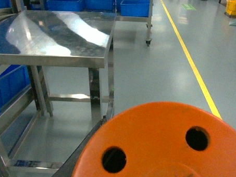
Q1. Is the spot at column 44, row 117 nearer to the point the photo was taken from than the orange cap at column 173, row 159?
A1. nope

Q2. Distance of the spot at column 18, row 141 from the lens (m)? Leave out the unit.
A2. 1.330

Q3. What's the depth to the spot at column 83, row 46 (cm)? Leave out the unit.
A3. 77.0

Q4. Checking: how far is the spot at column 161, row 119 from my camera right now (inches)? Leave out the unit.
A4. 3.1

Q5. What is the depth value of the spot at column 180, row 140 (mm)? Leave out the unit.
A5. 74

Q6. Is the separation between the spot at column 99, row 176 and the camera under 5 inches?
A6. yep

